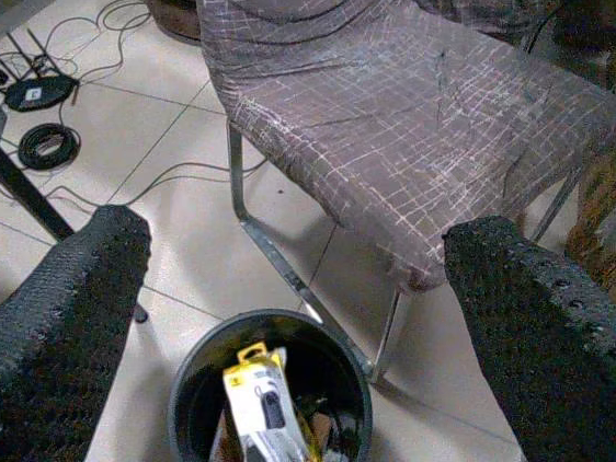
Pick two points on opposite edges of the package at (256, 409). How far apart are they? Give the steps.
Actual size ≈ 8.6 cm
Endpoints: (232, 416), (291, 401)
Size in pixels = sqrt((291 - 232)^2 + (416 - 401)^2) = 61 px
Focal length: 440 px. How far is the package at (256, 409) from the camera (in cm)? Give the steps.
Distance from the camera = focal length * actual size / size in pixels = 440 * 8.6 / 61 = 62.0 cm
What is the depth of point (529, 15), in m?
0.74
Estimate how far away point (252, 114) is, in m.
0.63
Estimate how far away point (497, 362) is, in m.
0.09
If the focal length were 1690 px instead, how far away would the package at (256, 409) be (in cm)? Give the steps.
Distance from the camera = focal length * actual size / size in pixels = 1690 * 8.6 / 61 = 238.3 cm
